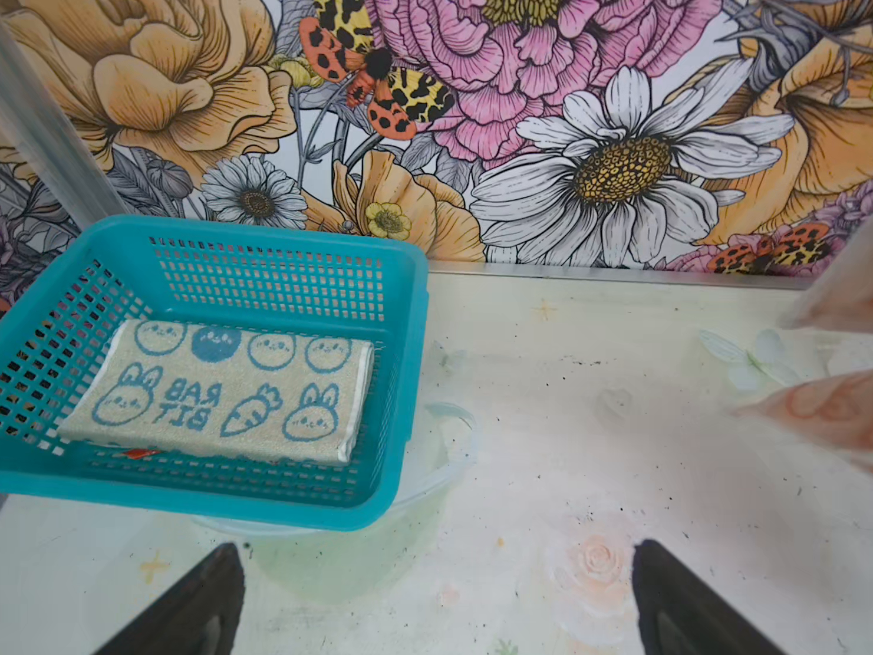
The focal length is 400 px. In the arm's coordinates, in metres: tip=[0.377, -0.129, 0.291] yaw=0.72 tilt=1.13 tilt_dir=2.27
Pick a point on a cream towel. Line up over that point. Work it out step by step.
Cream towel: pixel (231, 392)
Going straight down, the gripper lands at: (420, 641)
Gap right in the picture ~ -0.186 m
Gap up in the picture ~ 0.181 m
Picture right, in the arm's axes = (cos(yaw), sin(yaw)) = (cos(0.72), sin(0.72)) = (0.752, 0.659)
Picture up, in the arm's axes = (-sin(yaw), cos(yaw)) = (-0.659, 0.752)
Move = gap right * picture right + gap up * picture up = -0.186 * (0.752, 0.659) + 0.181 * (-0.659, 0.752) = (-0.259, 0.014) m
Target = tip + move = (0.377, -0.129) + (-0.259, 0.014) = (0.118, -0.115) m
Distance to move = sqrt((-0.259)**2 + 0.014**2) = 0.259 m
Lined up already (within 0.02 m)? 0.259 >= 0.02, so no
